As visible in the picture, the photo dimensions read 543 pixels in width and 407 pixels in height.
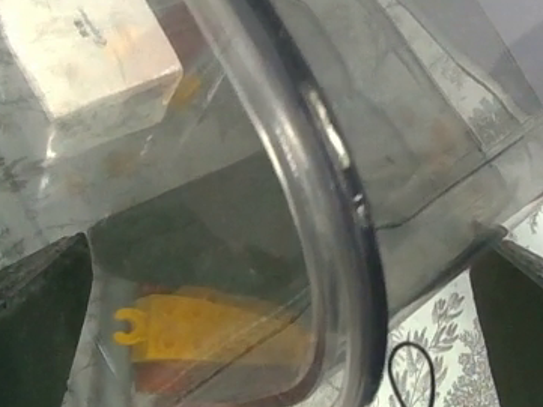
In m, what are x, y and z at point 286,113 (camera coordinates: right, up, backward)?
(0.001, 0.009, -0.060)

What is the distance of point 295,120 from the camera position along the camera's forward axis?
6.1cm

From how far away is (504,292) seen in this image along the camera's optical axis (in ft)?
0.422

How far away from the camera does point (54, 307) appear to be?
0.394ft

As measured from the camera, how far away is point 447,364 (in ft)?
1.425

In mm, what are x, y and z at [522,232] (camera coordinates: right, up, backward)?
(197, -22, -499)

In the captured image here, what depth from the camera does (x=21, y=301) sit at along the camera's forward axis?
107mm

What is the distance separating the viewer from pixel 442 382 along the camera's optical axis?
0.428 metres

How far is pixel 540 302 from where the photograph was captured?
10.9 cm

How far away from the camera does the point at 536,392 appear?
11.2 cm

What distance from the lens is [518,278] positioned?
0.120m
